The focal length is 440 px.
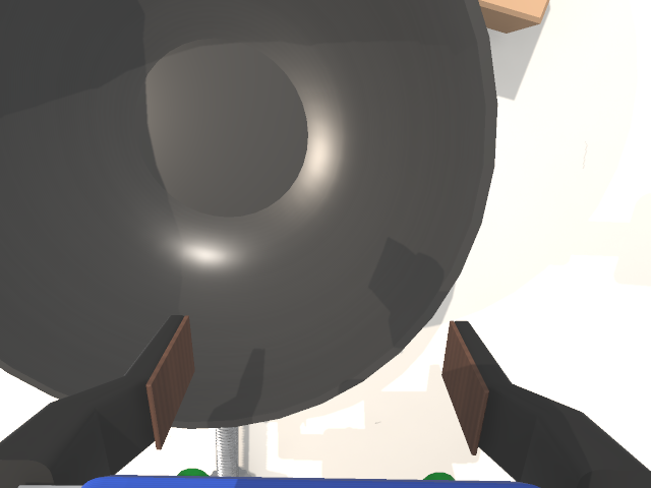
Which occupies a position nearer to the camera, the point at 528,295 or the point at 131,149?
the point at 131,149

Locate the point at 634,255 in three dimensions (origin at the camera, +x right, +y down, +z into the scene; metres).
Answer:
(0.144, 0.005, 0.204)

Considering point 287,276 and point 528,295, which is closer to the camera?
point 287,276

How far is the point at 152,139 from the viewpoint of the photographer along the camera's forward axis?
18.9 centimetres

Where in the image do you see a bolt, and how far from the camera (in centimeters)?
(228, 453), 23.0 centimeters

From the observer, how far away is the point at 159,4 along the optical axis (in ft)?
0.55

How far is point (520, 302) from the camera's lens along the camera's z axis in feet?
0.70

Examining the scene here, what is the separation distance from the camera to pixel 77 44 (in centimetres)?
16.6

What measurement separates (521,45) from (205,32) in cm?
12.5

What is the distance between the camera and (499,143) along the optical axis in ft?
0.62

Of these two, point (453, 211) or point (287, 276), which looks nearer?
point (453, 211)

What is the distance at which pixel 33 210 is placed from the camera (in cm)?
17.3

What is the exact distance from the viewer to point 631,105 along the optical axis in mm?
181

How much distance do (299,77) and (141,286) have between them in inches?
4.34

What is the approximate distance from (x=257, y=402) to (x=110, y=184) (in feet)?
0.37

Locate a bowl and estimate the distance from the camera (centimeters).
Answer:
[236, 188], 19.5 centimeters

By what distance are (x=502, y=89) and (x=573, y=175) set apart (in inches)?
1.96

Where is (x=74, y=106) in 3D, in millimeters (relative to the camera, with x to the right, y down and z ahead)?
(-101, -55, 176)

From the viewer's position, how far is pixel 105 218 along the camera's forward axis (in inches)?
7.46
